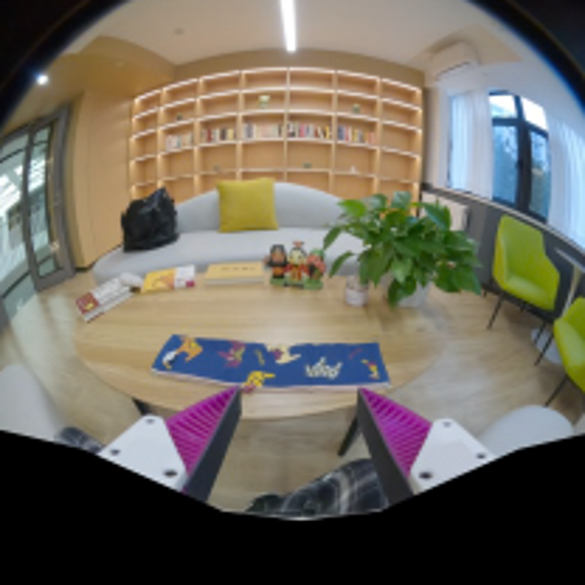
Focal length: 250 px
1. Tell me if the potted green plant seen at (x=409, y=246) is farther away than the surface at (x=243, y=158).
No
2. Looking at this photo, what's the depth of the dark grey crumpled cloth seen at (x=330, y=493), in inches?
Close to 11.0 in.
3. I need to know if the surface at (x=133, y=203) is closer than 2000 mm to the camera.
Yes
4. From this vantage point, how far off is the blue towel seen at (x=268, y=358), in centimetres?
The camera is 51.0 cm from the blue towel seen at (x=268, y=358).
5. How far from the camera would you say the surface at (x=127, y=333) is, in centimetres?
Around 55.3 cm.
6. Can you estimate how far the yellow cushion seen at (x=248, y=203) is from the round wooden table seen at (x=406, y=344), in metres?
Close to 1.374 m.
